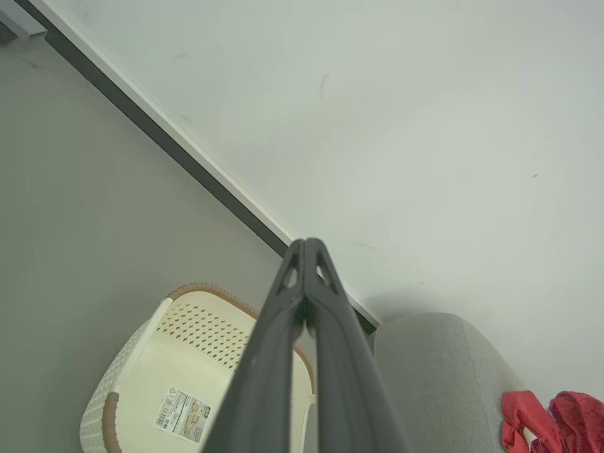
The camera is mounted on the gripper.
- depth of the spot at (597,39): 43.6 cm
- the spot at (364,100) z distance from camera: 54.1 cm
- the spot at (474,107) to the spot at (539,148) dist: 15.3 cm
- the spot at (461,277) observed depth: 77.6 cm
